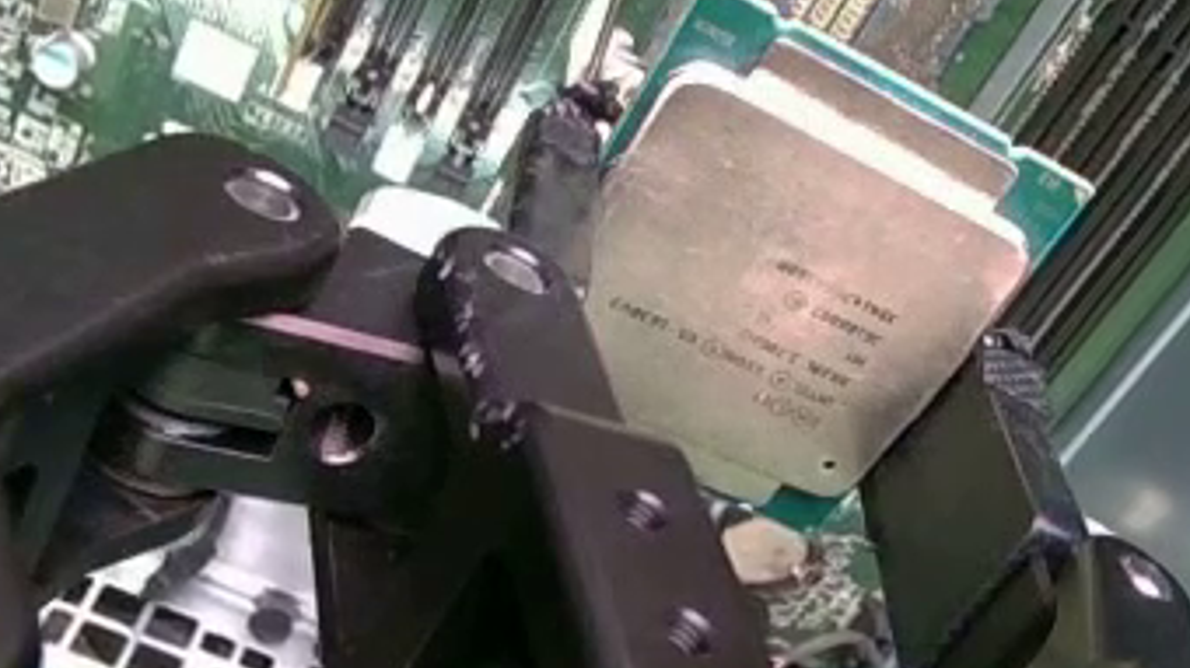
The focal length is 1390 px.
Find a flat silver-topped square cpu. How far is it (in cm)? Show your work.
Location: (827, 327)
Endpoints: (606, 164), (958, 365)
Span in pixels = sqrt((958 - 606)^2 + (365 - 164)^2) = 405 px
True span ≈ 4.4 cm
Depth = focal length * true span / span in pixels = 1390 * 4.4 / 405 = 15.1 cm
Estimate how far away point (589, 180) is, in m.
0.146
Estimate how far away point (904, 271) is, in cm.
14.7
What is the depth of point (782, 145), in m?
0.140
